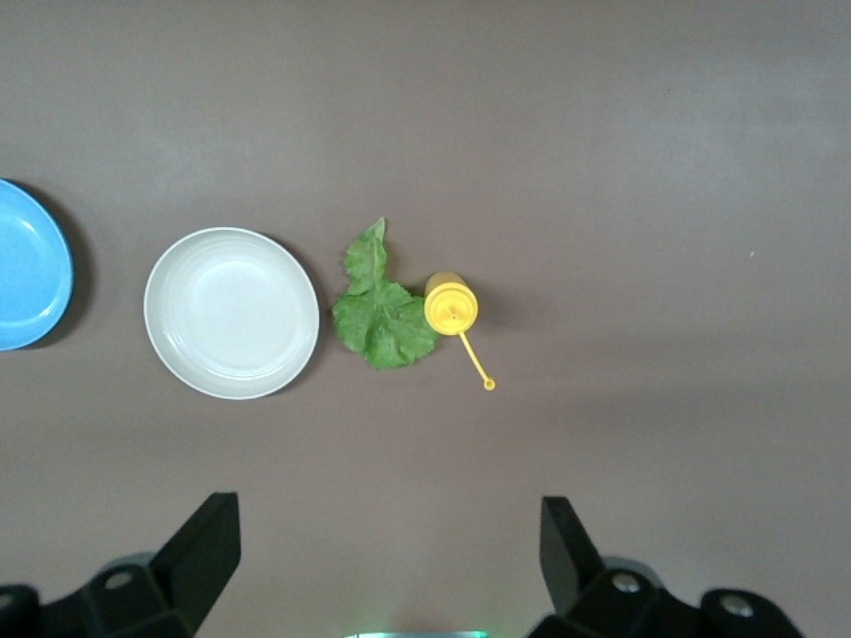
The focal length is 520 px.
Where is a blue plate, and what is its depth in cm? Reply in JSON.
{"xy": [36, 271], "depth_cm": 58.6}
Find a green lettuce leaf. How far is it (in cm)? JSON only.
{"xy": [379, 319], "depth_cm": 58.9}
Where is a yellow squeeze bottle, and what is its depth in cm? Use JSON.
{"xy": [450, 299], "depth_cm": 45.3}
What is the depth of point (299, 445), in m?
0.63
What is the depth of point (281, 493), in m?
0.65
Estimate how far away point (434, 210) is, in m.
0.58
